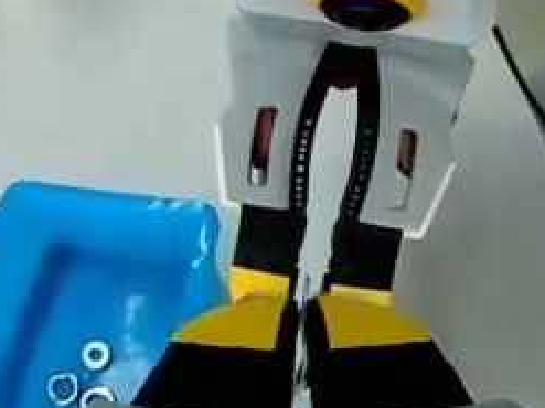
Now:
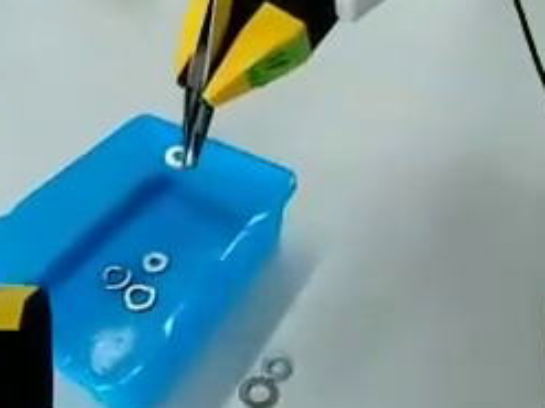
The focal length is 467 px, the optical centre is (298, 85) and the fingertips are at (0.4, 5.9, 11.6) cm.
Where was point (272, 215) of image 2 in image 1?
[207, 256]
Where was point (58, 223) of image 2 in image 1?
out of view
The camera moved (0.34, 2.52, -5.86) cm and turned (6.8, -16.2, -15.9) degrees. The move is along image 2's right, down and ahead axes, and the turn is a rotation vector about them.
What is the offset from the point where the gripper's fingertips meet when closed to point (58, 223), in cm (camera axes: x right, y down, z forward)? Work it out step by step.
In image 1: out of view, so can't triangulate
Depth by eye ≈ 24.5 cm
Right of the camera ≈ -14.4 cm
Down from the camera ≈ 8.3 cm
From the fingertips = (right, down, depth) − fingertips = (-14.4, 8.3, 24.5) − (0.4, 5.9, 11.6) = (-14.8, 2.4, 12.9) cm
Between the fingers? no
